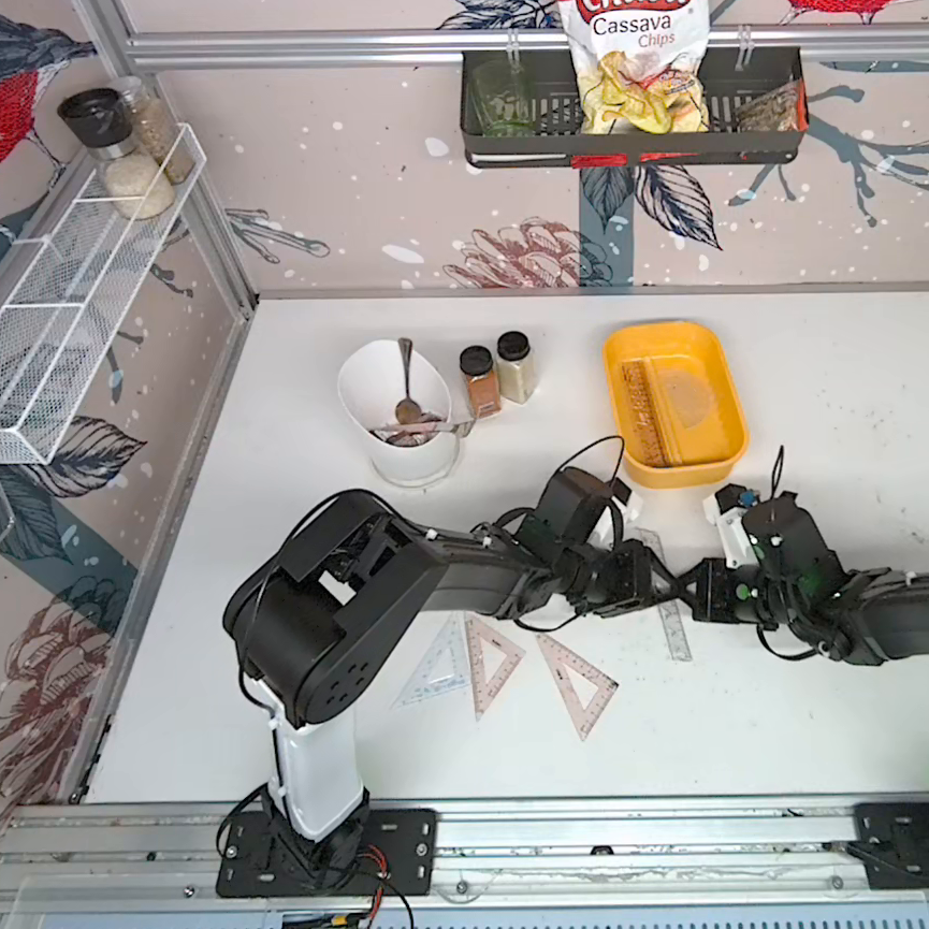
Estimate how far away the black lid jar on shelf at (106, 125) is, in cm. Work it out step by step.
Endpoints: (79, 92), (132, 158)
True span ≈ 8.4 cm
Span in the image = √((132 − 79)² + (158 − 92)²) = 85 px
Focal length ≈ 780 px
Depth = focal length × true span / span in the image = 780 × 8.4 / 85 = 77.1 cm
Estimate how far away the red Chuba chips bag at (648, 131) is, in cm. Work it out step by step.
Endpoints: (586, 136), (710, 126)
True span ≈ 14.3 cm
Span in the image = √((710 − 586)² + (136 − 126)²) = 124 px
Depth = focal length × true span / span in the image = 780 × 14.3 / 124 = 90.0 cm
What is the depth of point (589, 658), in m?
0.867
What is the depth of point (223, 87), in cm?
102.0
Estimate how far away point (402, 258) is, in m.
1.232
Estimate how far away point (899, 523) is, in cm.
97.3
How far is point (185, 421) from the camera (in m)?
1.138
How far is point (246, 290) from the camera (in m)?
1.252
